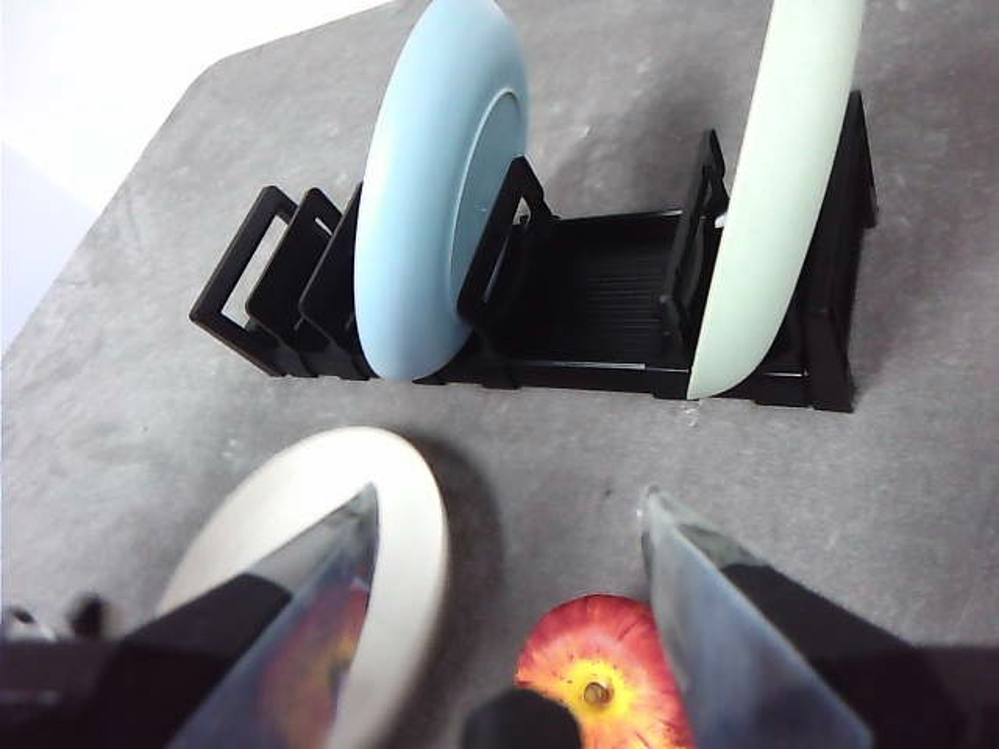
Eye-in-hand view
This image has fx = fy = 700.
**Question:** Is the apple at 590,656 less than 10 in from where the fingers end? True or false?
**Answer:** True.

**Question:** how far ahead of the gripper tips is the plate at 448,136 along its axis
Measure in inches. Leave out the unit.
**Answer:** 7.4

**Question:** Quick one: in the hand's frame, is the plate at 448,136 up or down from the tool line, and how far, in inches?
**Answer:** up 2.3

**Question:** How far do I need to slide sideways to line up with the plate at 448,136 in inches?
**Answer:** left 1.0

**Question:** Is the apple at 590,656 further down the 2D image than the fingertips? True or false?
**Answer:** True.

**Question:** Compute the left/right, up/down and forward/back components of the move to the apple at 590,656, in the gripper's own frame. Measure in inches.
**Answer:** right 1.1, down 4.4, forward 3.2

